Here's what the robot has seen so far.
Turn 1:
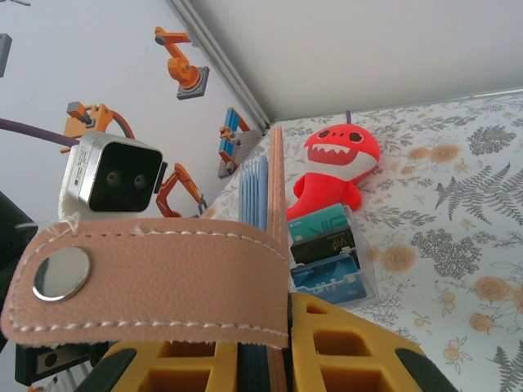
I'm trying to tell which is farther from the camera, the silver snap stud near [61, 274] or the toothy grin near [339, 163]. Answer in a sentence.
The toothy grin sits farther back.
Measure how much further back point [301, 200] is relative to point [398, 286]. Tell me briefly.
By about 143 millimeters.
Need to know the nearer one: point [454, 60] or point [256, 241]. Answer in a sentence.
That would be point [256, 241].
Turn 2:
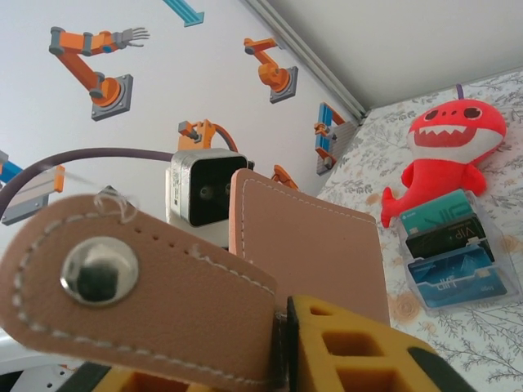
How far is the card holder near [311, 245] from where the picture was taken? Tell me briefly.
120 millimeters from the camera.
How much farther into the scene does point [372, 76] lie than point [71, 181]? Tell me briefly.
194 millimeters behind.
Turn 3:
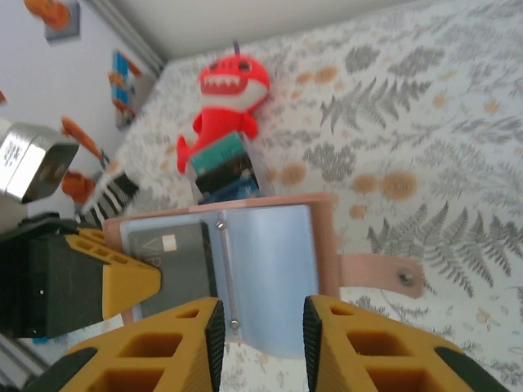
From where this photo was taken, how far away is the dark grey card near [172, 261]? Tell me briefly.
Depth: 220 millimeters.
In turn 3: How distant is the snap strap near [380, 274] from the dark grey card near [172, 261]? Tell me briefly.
Roughly 135 millimeters in a straight line.
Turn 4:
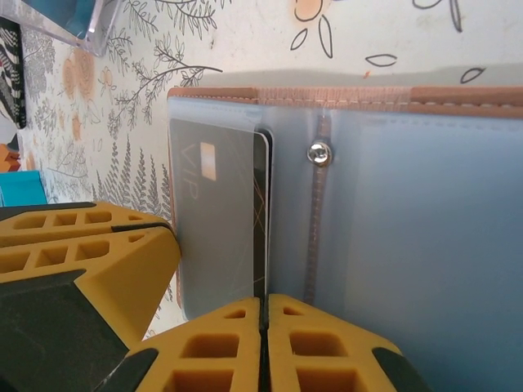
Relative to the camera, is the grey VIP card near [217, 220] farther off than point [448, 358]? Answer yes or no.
yes
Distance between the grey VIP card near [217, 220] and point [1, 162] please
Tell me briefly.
Straight line: 623 millimeters.
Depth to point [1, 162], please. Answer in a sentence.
Point [1, 162] sits about 552 millimeters away.
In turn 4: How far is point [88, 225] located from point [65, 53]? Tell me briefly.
Roughly 197 millimeters in a straight line.
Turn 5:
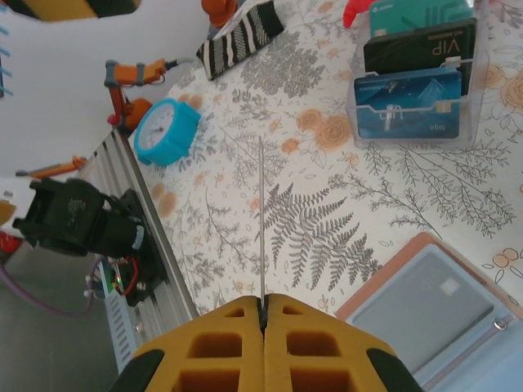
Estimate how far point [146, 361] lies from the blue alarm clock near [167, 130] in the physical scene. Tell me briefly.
Just about 464 millimeters.
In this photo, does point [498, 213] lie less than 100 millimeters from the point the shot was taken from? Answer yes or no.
no
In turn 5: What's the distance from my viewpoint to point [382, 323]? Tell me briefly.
About 250 millimeters from the camera.
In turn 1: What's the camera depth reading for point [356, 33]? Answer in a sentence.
The camera is 635 millimeters from point [356, 33].
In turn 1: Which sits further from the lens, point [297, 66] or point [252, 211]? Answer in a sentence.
I think point [297, 66].
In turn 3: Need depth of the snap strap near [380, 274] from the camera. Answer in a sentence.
Its depth is about 190 millimeters.
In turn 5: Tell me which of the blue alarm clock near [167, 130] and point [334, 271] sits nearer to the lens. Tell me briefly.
Looks like point [334, 271].
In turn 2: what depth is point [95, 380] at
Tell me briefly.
Somewhere near 54 millimeters.
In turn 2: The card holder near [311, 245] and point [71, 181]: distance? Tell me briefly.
Looks like 679 millimeters.
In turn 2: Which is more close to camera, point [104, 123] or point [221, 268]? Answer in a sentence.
Point [221, 268] is in front.
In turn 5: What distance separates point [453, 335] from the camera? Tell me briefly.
Looks like 223 millimeters.
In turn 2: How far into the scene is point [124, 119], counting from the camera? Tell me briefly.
696 millimeters, roughly.
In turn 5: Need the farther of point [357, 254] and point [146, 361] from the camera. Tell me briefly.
Farther: point [357, 254]
